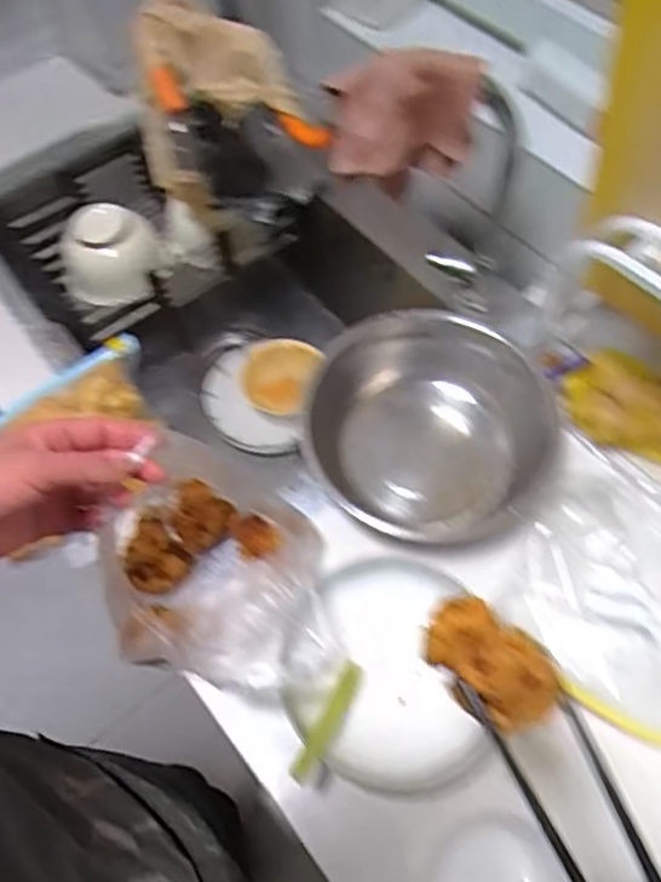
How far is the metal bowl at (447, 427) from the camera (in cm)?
67.6
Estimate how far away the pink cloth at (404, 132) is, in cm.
61.8
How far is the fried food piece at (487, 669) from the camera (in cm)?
30.0
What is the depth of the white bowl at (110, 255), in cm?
86.5
